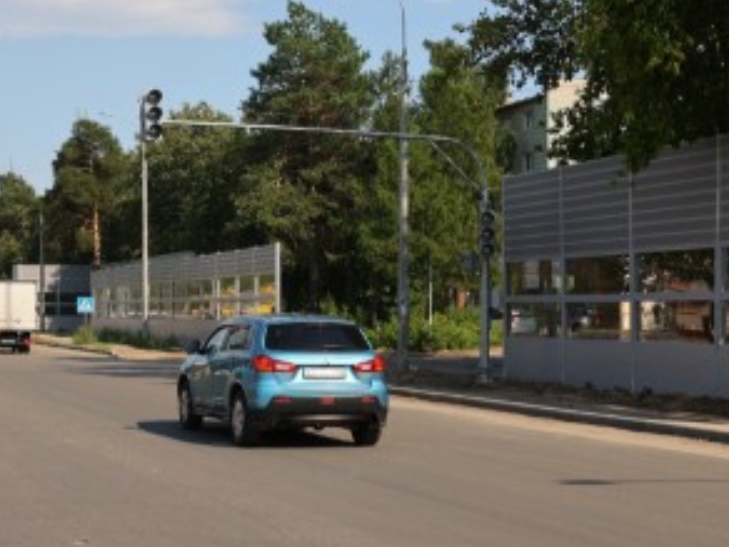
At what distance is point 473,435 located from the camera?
20301 mm

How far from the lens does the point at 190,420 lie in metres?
20.3

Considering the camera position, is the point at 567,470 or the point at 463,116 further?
the point at 463,116

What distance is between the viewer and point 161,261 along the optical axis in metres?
71.5

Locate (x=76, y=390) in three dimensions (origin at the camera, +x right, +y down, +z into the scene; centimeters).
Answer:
(-622, 253, 2996)

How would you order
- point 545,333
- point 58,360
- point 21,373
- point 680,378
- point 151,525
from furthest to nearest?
point 58,360
point 21,373
point 545,333
point 680,378
point 151,525

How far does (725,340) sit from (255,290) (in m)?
32.8

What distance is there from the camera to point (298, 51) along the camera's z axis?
76870mm

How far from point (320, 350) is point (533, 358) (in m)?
14.5

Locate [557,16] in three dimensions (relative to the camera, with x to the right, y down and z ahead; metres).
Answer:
(4.54, -6.05, 33.59)

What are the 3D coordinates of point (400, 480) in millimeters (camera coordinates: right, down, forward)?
(365, 2111, 14337)

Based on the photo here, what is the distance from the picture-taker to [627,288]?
27.8 meters

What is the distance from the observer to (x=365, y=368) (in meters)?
17.7

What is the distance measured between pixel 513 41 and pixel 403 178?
423 centimetres

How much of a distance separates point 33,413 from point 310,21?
57.2m

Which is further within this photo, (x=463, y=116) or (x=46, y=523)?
(x=463, y=116)

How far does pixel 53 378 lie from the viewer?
35548 mm

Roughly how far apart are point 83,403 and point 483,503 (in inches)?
577

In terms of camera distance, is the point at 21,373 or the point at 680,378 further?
the point at 21,373

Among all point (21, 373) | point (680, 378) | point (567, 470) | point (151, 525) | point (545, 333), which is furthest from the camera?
point (21, 373)

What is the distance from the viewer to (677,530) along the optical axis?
11259mm

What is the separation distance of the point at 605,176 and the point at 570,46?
6.03m

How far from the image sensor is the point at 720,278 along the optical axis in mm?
24772
